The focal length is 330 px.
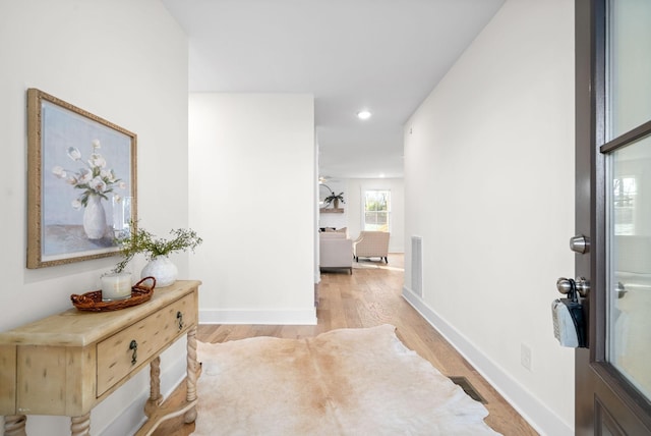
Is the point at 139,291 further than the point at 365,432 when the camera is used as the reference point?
No

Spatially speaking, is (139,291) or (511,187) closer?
(139,291)

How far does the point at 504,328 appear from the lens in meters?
2.06

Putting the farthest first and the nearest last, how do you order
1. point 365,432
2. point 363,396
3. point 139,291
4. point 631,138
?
point 363,396
point 365,432
point 139,291
point 631,138

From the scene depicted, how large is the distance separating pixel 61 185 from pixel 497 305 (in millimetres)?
2372

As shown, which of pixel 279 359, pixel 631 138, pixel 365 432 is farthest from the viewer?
pixel 279 359

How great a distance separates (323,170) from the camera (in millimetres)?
9438

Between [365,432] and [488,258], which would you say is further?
[488,258]

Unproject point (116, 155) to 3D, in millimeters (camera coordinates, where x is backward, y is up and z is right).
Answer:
(-1549, 293, -979)

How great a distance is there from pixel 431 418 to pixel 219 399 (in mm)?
1205

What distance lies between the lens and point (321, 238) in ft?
20.9

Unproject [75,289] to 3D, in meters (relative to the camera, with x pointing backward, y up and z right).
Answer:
(-1.33, -0.29, -1.00)

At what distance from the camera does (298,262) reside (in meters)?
3.48

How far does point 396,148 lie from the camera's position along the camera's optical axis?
6.36 m

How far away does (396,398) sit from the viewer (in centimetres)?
195

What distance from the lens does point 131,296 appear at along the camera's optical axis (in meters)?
1.28

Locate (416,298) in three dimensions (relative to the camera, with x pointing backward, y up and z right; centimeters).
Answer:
(-395, -97, 109)

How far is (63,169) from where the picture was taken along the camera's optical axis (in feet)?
4.00

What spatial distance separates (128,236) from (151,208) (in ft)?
1.05

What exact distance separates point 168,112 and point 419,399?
2.33 m

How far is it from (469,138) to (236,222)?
7.66 ft

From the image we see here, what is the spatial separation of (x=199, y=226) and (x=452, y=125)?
2655 mm

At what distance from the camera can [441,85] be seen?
3143mm
